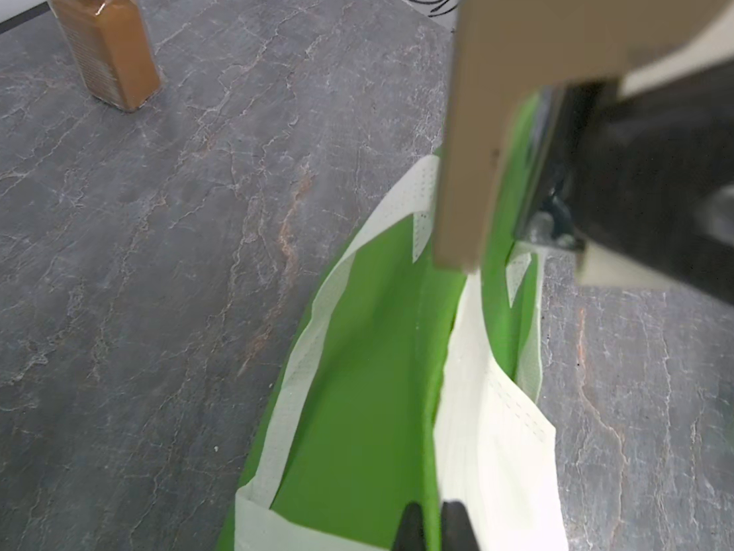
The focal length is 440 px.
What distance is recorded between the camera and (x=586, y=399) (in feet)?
1.104

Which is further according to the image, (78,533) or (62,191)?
(62,191)

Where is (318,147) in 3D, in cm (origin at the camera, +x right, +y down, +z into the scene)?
(-4.0, -10.8, 41.3)

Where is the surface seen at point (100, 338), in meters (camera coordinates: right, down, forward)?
(-0.168, 0.038, 0.316)

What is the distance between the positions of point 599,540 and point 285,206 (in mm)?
334

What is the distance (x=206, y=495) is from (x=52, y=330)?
0.140 meters

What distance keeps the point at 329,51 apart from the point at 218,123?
14.5cm

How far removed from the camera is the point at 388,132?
1.427 ft

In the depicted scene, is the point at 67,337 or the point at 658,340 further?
the point at 658,340

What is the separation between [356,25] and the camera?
499mm

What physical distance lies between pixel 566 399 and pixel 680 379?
0.120 meters

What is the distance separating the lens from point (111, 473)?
0.282m

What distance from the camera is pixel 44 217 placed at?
0.348 metres

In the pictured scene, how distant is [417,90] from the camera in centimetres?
46.9

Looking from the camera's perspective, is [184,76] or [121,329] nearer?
[121,329]

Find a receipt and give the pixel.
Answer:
[496, 457]

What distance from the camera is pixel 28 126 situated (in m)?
0.380

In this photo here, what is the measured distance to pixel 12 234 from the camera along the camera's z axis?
0.339m
